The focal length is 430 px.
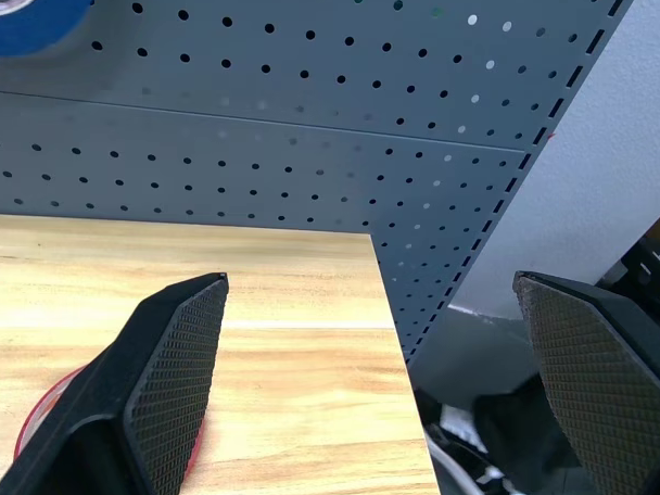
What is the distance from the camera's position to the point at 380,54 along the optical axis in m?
0.28

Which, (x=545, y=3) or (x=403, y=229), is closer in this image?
(x=545, y=3)

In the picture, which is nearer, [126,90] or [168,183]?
[126,90]

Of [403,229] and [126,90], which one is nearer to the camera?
[126,90]

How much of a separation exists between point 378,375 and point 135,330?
0.809ft

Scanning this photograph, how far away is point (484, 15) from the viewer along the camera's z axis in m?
0.27

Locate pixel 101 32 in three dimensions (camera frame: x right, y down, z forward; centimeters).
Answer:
(-13.4, -12.6, 24.5)

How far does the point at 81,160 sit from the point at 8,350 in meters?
0.14

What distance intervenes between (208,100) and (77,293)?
0.16m

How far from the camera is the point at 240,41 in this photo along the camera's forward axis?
0.862 ft

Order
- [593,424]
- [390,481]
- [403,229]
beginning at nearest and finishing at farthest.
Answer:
[593,424] → [390,481] → [403,229]

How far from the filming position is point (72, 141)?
29.9 cm

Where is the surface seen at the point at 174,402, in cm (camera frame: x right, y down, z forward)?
(-2.6, 2.6, 7.1)

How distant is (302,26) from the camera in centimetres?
26.1

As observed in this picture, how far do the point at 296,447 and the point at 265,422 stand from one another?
24 mm

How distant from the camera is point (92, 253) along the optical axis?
32.5cm

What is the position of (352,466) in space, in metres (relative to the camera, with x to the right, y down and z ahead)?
(0.013, 0.128, 0.248)

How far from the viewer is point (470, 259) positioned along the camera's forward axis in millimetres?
473

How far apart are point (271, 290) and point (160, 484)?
267 mm

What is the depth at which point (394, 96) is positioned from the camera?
30.4 centimetres

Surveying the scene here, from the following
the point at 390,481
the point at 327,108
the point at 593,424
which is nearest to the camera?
the point at 593,424

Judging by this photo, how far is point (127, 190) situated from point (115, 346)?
305mm

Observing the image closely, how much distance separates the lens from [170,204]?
1.155ft
